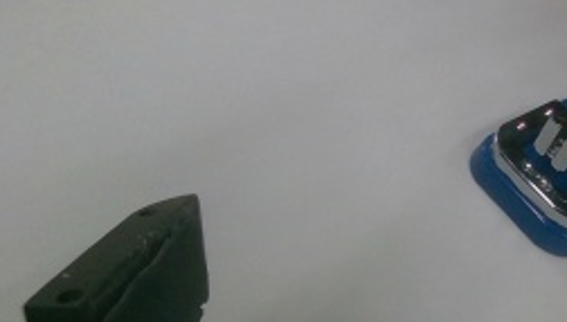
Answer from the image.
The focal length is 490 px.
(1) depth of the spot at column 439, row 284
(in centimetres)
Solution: 15.9 cm
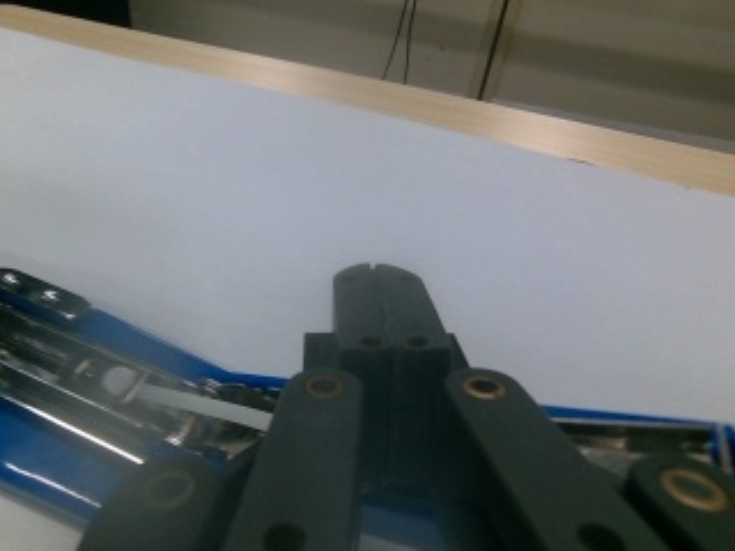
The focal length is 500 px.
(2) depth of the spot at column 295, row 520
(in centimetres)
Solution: 4.7 cm
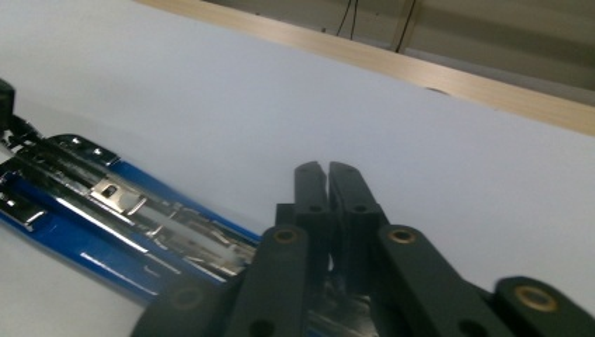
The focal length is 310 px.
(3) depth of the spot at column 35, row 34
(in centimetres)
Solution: 28.5 cm
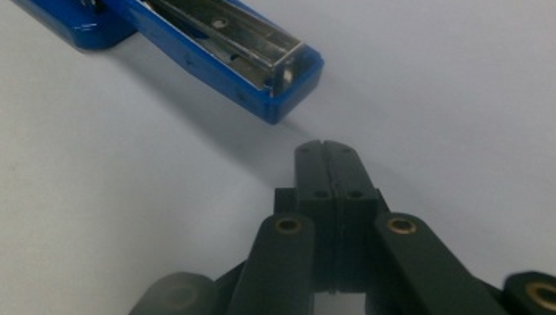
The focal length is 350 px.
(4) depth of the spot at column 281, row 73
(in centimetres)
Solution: 9.4 cm
